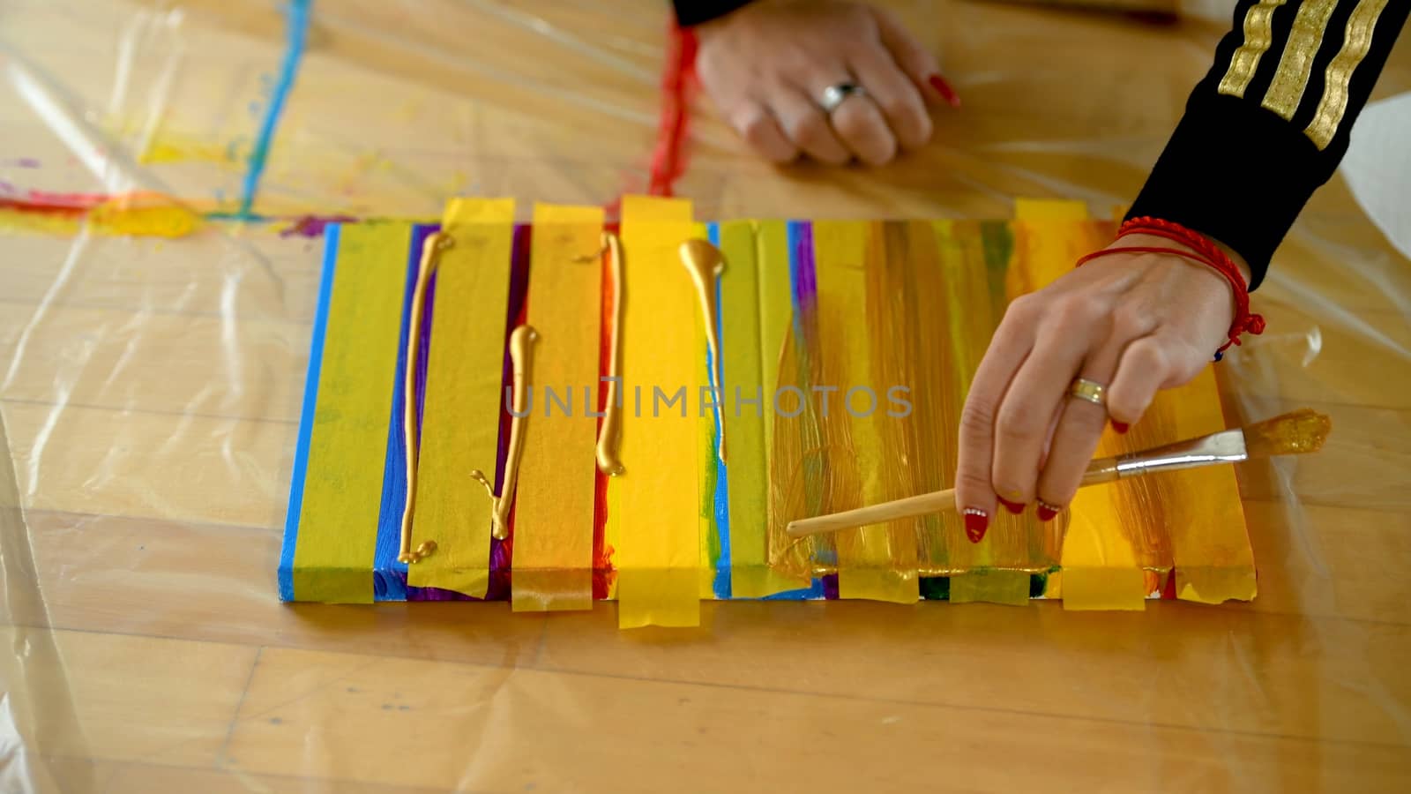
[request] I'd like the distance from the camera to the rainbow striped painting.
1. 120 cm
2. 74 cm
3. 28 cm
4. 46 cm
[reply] 2
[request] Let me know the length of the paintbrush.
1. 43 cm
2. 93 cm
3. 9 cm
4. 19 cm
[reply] 4
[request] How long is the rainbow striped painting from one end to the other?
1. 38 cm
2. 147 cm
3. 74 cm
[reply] 1
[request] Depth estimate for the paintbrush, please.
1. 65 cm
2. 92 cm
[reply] 1
